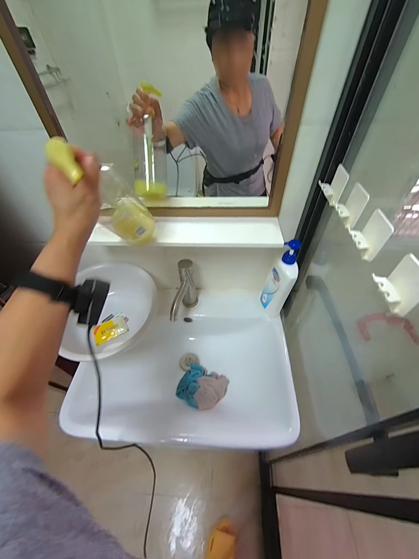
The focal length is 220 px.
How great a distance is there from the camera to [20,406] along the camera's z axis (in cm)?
23.7

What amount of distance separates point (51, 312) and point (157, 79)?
2298mm

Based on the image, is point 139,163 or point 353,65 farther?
point 139,163

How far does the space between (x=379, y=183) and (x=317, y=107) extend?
0.777 ft

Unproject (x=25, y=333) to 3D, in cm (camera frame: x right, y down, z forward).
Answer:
(-20.8, 6.1, 25.1)

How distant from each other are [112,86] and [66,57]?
0.31 metres

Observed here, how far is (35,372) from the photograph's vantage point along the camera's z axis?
0.25 m

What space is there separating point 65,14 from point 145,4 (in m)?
0.52

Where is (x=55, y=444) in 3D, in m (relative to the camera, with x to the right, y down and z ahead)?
(-0.762, 0.811, 1.096)

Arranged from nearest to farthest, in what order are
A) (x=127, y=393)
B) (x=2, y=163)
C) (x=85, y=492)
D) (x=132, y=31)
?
(x=2, y=163)
(x=127, y=393)
(x=85, y=492)
(x=132, y=31)

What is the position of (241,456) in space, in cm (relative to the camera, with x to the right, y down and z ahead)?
(15.9, 87.8, 110.2)

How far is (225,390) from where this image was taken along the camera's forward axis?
689mm

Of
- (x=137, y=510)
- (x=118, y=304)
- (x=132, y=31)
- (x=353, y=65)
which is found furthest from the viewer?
(x=132, y=31)

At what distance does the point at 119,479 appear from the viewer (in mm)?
1157

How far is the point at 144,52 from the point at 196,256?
75.54 inches

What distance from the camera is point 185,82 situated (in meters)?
1.90

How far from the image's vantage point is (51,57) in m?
1.43

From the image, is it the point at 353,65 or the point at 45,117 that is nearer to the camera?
the point at 353,65

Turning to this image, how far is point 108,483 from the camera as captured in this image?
1.14 meters

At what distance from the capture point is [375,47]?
335 millimetres

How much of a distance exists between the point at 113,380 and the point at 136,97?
2.486ft

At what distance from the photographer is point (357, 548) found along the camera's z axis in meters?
0.91

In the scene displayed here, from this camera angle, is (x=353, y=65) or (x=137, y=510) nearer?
(x=353, y=65)
